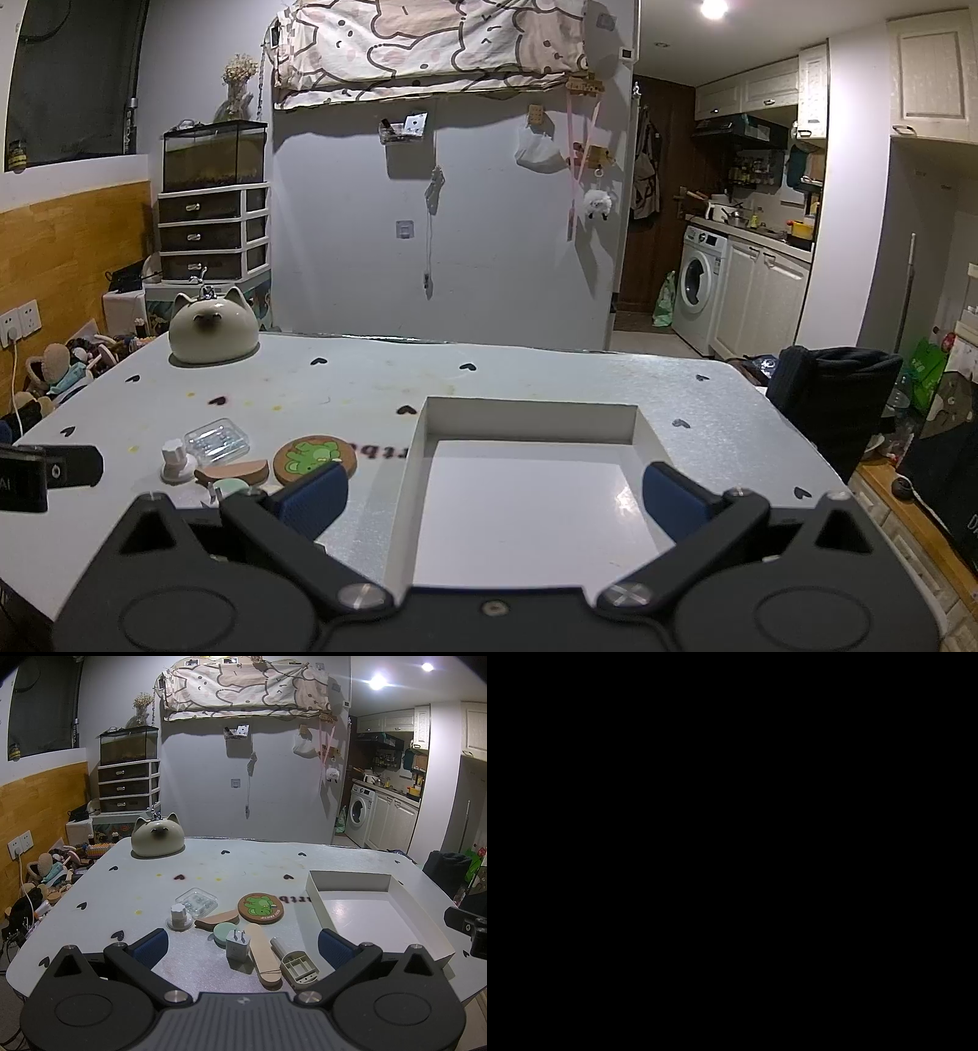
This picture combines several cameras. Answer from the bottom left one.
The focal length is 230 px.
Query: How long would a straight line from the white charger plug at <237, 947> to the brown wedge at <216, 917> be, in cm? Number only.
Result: 10.3
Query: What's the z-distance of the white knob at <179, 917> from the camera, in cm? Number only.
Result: 41.4
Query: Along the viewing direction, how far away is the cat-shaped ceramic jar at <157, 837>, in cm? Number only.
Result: 64.0
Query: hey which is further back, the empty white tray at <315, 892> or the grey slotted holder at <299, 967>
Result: empty white tray
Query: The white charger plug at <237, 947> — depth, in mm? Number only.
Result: 344
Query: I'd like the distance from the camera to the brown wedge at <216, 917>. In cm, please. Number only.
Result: 43.4
